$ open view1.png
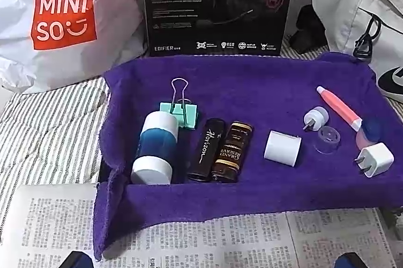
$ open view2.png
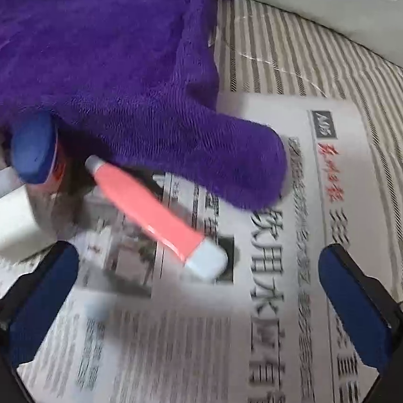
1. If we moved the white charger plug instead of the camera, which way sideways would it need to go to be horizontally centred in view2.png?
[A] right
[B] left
[A]
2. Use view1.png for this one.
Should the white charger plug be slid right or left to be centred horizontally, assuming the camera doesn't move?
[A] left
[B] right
[A]
